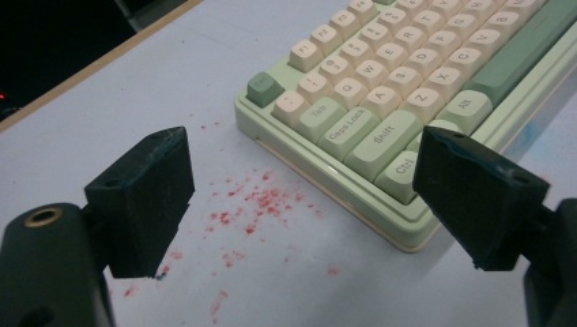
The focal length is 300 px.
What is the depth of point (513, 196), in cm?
6.6
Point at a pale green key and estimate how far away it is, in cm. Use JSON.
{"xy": [389, 138], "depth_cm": 14.1}
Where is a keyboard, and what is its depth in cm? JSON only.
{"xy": [455, 64], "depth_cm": 15.9}
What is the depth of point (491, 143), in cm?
13.5
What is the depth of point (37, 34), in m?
1.34
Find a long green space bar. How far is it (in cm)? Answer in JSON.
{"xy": [508, 67], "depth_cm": 14.8}
